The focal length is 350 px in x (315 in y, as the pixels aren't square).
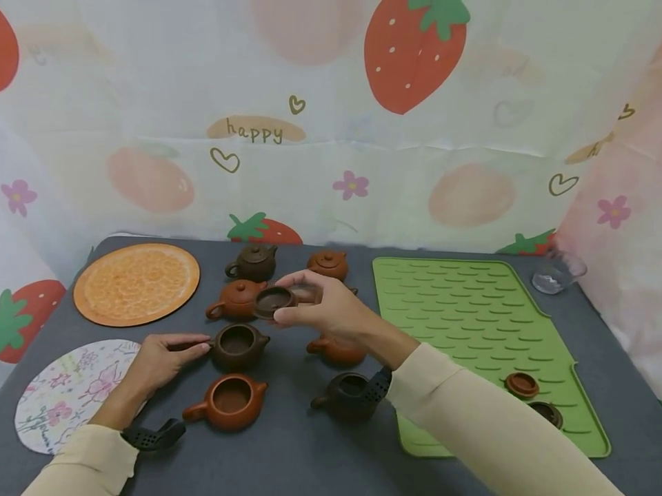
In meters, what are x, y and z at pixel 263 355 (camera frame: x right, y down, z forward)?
(-0.108, 0.192, 0.565)

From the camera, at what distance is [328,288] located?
0.420 meters

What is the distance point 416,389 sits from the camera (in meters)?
0.353

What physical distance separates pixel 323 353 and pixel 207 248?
372 mm

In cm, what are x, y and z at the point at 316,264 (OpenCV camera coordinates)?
(-2.8, 3.4, 67.0)

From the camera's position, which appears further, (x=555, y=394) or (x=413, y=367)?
(x=555, y=394)

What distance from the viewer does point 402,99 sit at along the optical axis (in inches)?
21.07

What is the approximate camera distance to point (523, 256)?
31.68 inches

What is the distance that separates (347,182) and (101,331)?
517 mm

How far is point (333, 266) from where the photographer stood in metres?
0.675

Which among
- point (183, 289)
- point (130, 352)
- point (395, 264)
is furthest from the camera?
point (395, 264)

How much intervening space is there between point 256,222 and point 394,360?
466 millimetres

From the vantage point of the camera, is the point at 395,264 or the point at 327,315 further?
the point at 395,264

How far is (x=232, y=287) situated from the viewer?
60.7cm

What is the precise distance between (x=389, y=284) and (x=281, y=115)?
0.399m

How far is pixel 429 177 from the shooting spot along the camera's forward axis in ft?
2.173

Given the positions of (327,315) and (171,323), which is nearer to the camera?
(327,315)

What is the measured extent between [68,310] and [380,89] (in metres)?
0.657

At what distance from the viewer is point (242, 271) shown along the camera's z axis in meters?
0.664

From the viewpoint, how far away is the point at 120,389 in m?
0.434

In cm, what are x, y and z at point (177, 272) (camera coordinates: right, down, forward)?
(-29.8, 5.3, 68.0)

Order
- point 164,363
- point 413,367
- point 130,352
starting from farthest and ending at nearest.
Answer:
point 130,352, point 164,363, point 413,367

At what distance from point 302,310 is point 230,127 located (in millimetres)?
368
